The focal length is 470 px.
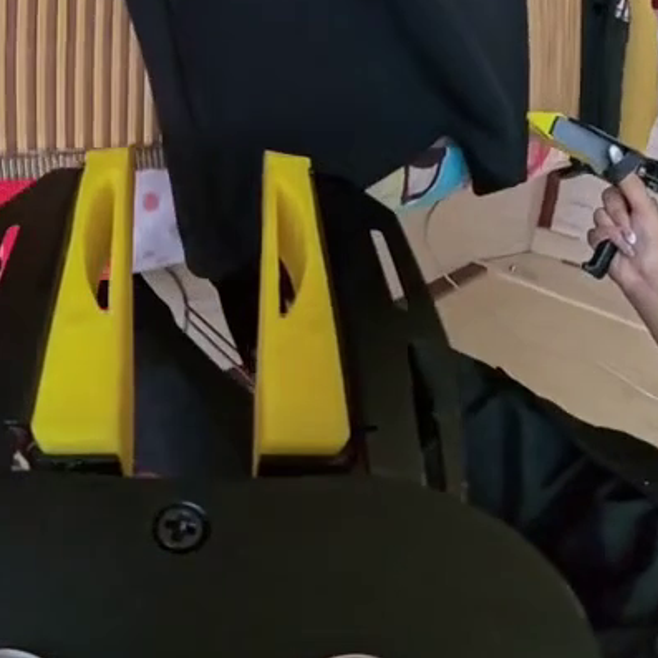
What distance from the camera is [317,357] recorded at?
8.2 cm

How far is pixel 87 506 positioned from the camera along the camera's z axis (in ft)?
0.175

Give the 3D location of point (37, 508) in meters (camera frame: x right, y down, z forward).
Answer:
(-0.034, 0.025, 0.051)

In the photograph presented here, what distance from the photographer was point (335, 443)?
7.5cm

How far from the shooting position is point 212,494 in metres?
0.059

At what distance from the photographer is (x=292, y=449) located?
73 millimetres

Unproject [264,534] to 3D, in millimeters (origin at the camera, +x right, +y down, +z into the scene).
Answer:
(-7, 26, 57)

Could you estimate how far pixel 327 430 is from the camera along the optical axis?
75 mm

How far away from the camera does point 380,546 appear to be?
0.060 m

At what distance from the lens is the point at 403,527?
62 millimetres

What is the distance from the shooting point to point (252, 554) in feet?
0.182

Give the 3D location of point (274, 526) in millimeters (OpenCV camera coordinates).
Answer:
(-6, 25, 58)
